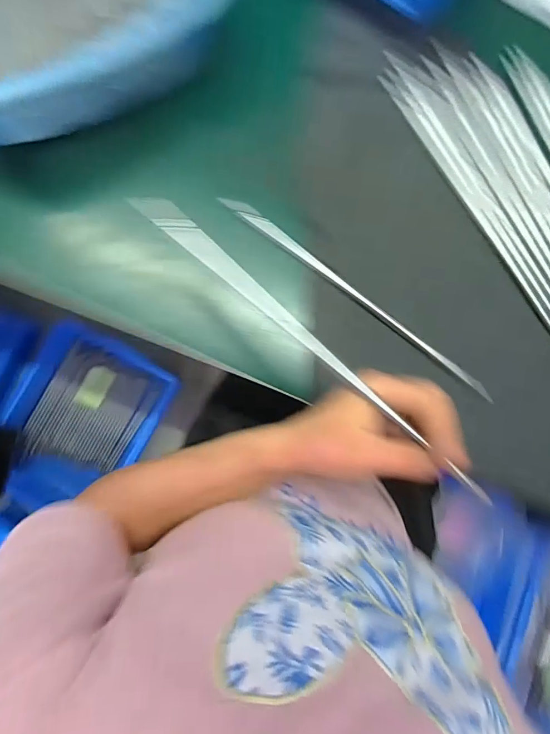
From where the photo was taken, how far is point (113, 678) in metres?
0.189

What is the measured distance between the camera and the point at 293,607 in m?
0.229

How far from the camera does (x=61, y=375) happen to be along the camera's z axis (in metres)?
0.990

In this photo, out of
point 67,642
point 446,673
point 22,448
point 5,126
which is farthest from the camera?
point 22,448

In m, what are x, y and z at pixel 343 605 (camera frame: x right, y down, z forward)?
(0.039, 0.135, 0.241)

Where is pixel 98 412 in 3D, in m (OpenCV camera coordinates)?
(-0.420, 0.108, 1.009)

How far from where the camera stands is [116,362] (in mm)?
1002

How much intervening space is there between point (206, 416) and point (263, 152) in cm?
36.4

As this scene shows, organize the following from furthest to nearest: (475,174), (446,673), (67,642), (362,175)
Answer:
(362,175), (475,174), (446,673), (67,642)

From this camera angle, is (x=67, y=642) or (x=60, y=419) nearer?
(x=67, y=642)

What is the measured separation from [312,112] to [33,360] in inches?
32.18

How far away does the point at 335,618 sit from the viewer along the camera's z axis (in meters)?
0.232

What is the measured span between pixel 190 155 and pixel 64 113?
113mm

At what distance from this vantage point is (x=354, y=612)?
0.788 feet

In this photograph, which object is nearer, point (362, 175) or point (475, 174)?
point (475, 174)

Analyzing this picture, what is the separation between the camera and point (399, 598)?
0.256 meters

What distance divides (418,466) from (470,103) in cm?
33.1

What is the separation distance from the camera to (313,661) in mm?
207

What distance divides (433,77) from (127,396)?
87.5 centimetres

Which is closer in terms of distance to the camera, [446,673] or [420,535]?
[446,673]

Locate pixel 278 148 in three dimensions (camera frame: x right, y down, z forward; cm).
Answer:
(0.4, -21.8, 42.5)

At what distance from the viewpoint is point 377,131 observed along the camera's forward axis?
0.407 meters

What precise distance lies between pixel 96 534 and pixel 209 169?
1.124 feet
